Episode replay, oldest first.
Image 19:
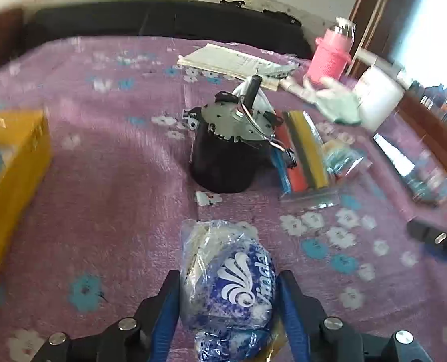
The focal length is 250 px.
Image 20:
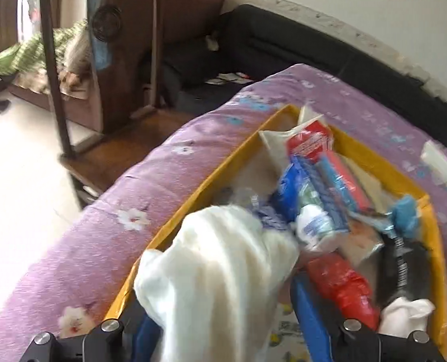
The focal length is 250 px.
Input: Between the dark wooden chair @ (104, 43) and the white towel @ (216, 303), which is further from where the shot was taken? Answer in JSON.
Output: {"value": "dark wooden chair"}
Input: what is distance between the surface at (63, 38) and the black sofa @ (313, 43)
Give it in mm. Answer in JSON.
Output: {"value_mm": 1677}
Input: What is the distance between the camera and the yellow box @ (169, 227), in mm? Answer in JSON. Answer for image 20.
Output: {"value_mm": 130}
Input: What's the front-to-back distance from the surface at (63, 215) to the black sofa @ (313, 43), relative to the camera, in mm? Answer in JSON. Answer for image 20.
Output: {"value_mm": 353}
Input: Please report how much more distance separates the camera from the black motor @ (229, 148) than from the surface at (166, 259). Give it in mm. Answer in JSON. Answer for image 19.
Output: {"value_mm": 27}
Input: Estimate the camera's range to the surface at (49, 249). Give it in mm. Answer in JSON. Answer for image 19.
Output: {"value_mm": 125}
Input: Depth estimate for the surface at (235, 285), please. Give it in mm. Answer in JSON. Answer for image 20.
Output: {"value_mm": 92}
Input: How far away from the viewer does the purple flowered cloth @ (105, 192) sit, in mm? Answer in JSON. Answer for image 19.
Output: {"value_mm": 170}
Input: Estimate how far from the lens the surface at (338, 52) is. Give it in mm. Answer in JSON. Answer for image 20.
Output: {"value_mm": 1281}
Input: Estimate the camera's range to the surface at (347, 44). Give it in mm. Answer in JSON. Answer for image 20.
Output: {"value_mm": 1281}
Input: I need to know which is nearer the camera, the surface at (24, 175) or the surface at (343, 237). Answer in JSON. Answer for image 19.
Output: {"value": "surface at (24, 175)"}
